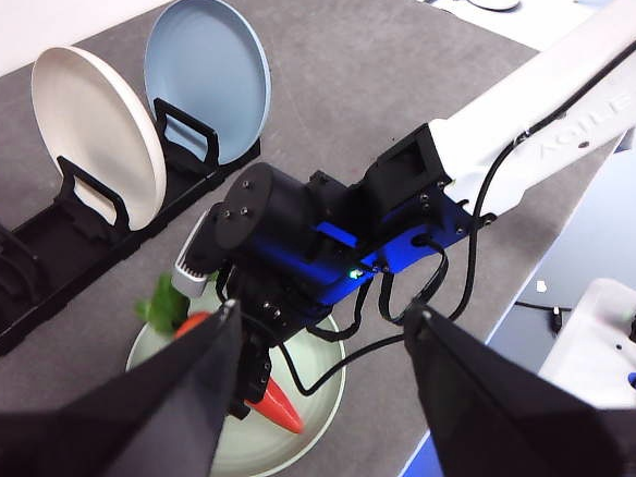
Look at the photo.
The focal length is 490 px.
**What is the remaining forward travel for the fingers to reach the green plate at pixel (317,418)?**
24.2 cm

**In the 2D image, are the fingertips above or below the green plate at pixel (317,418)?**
above

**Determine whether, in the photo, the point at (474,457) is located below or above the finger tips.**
below

